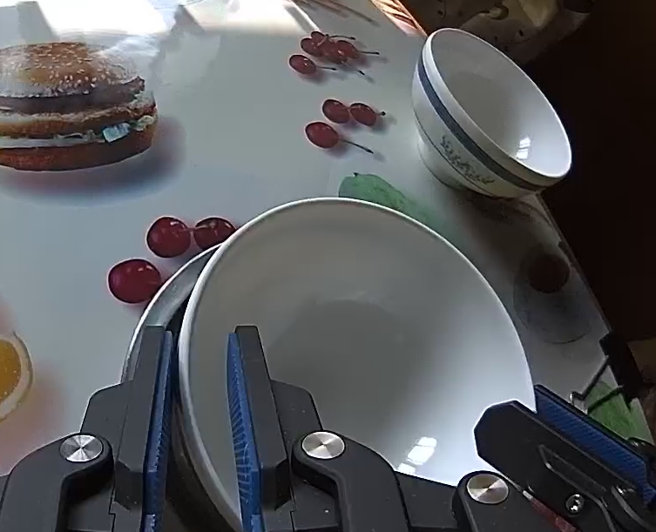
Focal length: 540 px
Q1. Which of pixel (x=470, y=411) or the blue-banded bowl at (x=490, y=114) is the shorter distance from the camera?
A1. pixel (x=470, y=411)

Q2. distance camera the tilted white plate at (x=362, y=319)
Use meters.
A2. 0.171 meters

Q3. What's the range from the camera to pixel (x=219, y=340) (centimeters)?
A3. 13.3 centimeters

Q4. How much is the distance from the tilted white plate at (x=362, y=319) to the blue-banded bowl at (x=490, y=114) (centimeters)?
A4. 21.5 centimeters

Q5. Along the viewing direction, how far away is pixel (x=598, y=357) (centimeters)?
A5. 32.2 centimeters

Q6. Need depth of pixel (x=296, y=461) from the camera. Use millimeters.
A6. 81 millimeters

